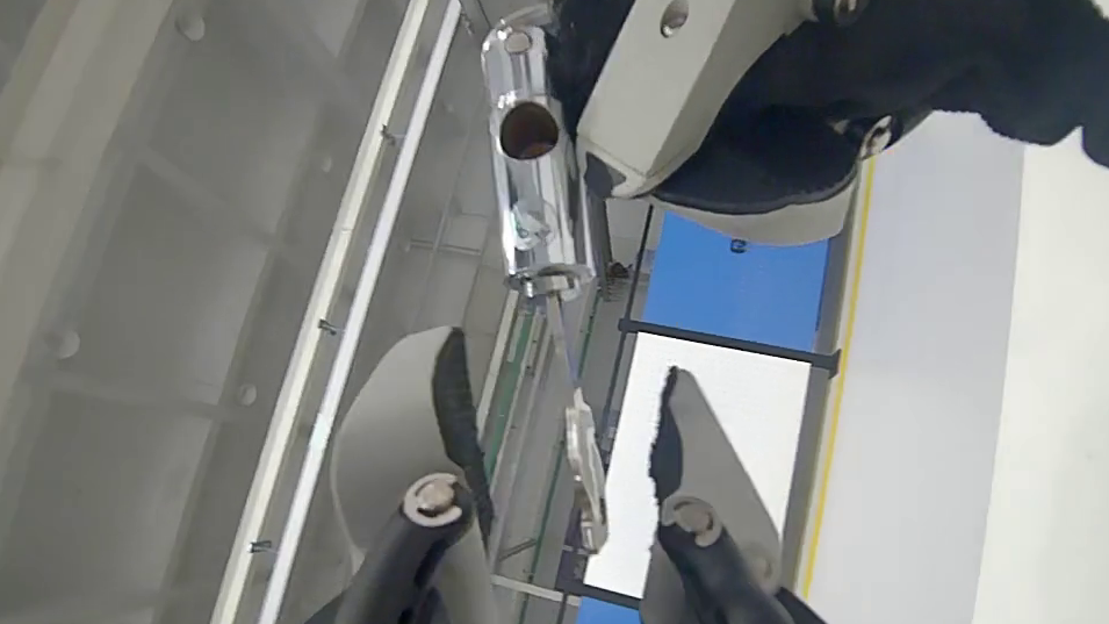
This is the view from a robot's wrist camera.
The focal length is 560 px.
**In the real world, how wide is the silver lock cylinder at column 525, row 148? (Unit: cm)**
1.6 cm

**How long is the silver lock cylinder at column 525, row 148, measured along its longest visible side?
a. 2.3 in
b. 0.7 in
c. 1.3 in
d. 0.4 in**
a

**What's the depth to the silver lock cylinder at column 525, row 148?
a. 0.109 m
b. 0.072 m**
a

